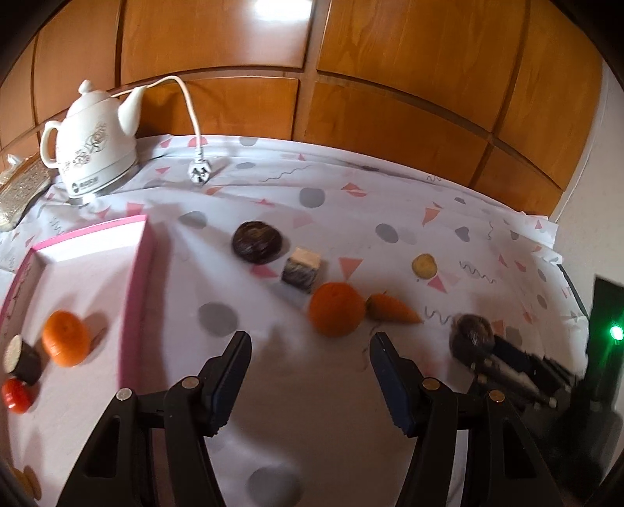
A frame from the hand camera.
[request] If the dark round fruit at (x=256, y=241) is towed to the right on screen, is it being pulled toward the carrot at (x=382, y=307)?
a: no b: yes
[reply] b
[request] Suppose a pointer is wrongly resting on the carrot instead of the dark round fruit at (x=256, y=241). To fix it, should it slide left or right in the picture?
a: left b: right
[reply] a
